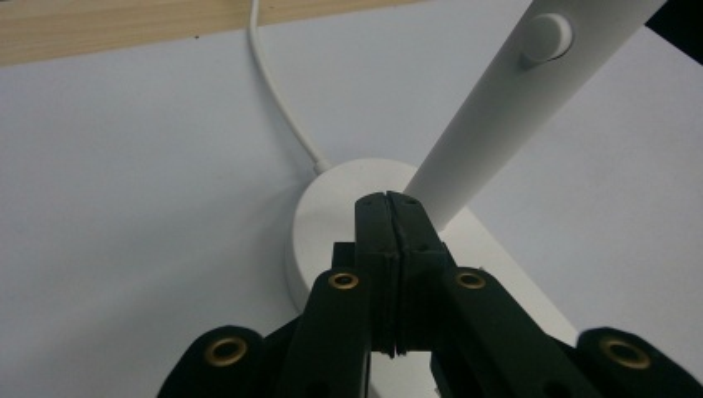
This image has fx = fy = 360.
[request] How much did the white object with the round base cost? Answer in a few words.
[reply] Can't tell from the photo.
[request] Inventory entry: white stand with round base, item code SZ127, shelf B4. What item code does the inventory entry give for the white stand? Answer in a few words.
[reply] Item code SZ127
[request] How far is it from the spot at pixel (159, 62) over to the spot at pixel (53, 123)? Use inches. Round it.
[reply] 3
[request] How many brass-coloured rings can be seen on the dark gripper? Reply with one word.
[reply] Four
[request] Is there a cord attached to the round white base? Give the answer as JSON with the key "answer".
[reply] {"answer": "yes"}
